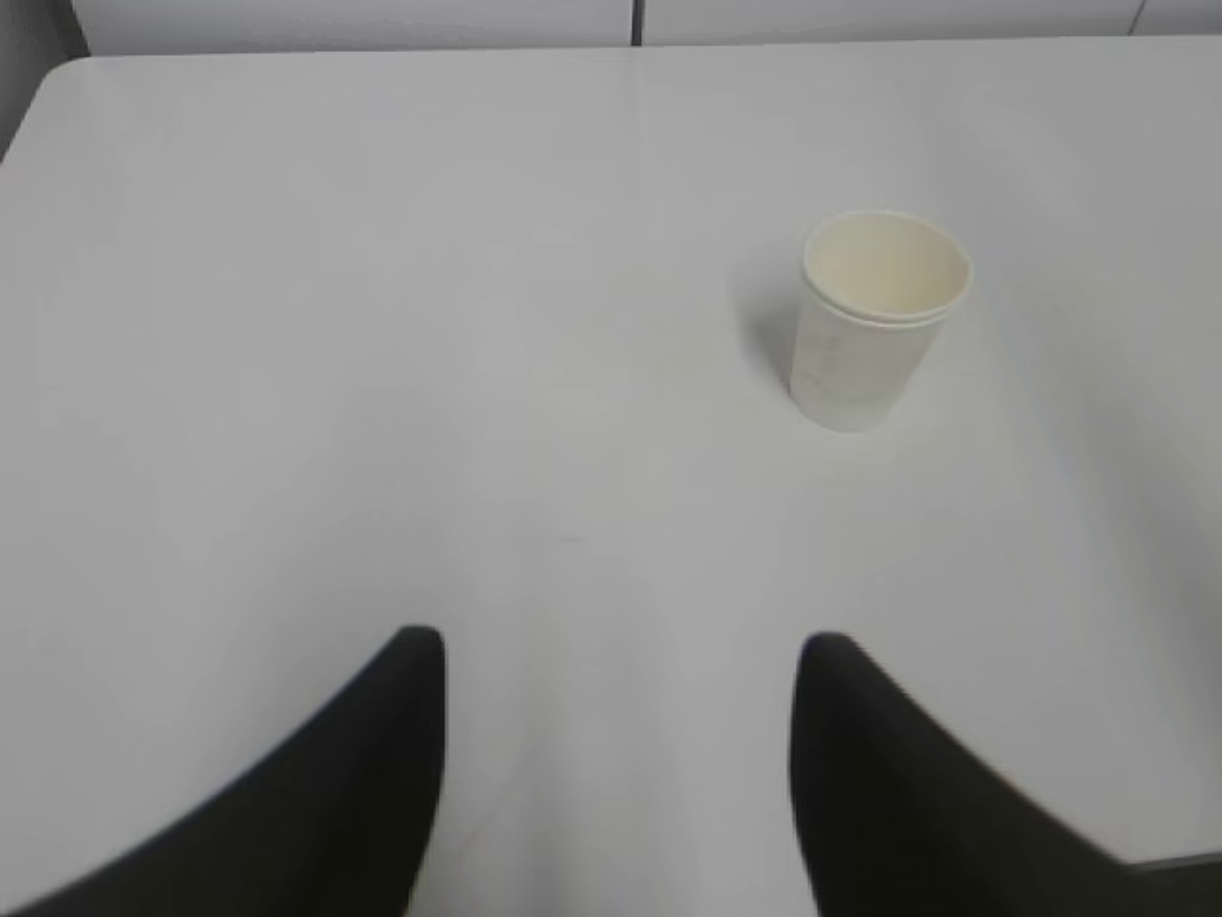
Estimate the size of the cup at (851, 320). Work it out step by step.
Real size ≈ 9.9 cm
Endpoints: (798, 405), (917, 219)
Apparent size = √((917 − 798)² + (405 − 219)²) = 221 px
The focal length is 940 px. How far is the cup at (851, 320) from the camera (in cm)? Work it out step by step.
Depth = focal length × real size / apparent size = 940 × 9.9 / 221 = 42.1 cm
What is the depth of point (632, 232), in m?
0.54
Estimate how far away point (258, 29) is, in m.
0.66
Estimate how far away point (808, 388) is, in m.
0.44
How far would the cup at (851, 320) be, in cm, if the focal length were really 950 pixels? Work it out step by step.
Depth = focal length × real size / apparent size = 950 × 9.9 / 221 = 42.6 cm
